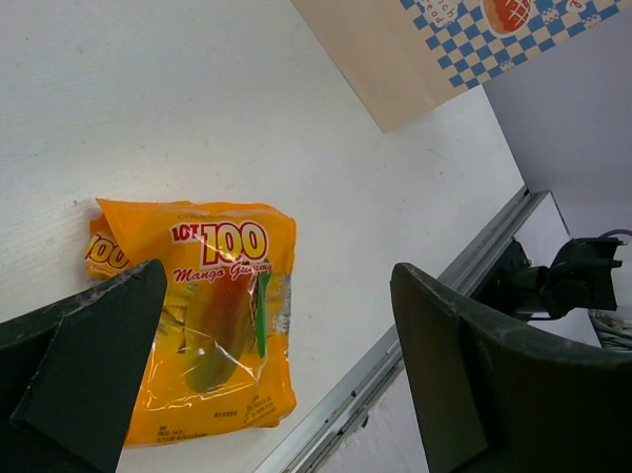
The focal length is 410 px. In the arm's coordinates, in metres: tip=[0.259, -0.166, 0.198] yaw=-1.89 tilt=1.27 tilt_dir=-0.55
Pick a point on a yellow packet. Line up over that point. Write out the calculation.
Yellow packet: pixel (216, 378)
Going straight down, the gripper lands at: (130, 311)
Gap right in the picture ≈ 0.040 m
Gap up in the picture ≈ -0.044 m
Picture right, in the arm's axes = (cos(yaw), sin(yaw)) = (cos(-1.89), sin(-1.89)) = (-0.314, -0.949)
Picture up, in the arm's axes = (-sin(yaw), cos(yaw)) = (0.949, -0.314)
Move = gap right × picture right + gap up × picture up = 0.040 × (-0.314, -0.949) + (-0.044) × (0.949, -0.314) = (-0.054, -0.024) m
Goal = tip + move = (0.259, -0.166) + (-0.054, -0.024) = (0.205, -0.190) m
Length of the move = √((-0.054)² + (-0.024)²) = 0.059 m
Lined up before the move (within 0.02 m)? 0.059 ≥ 0.02, so no
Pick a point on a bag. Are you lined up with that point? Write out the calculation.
Bag: pixel (414, 37)
Going straight down, the gripper lands at: (130, 311)
Gap right in the picture ≈ 0.219 m
Gap up in the picture ≈ 0.279 m
Picture right, in the arm's axes = (cos(yaw), sin(yaw)) = (cos(-1.89), sin(-1.89)) = (-0.314, -0.949)
Picture up, in the arm's axes = (-sin(yaw), cos(yaw)) = (0.949, -0.314)
Move = gap right × picture right + gap up × picture up = 0.219 × (-0.314, -0.949) + 0.279 × (0.949, -0.314) = (0.196, -0.295) m
Goal = tip + move = (0.259, -0.166) + (0.196, -0.295) = (0.455, -0.461) m
Length of the move = √(0.196² + (-0.295)²) = 0.354 m
Lined up (within 0.02 m)? 0.354 ≥ 0.02, so no
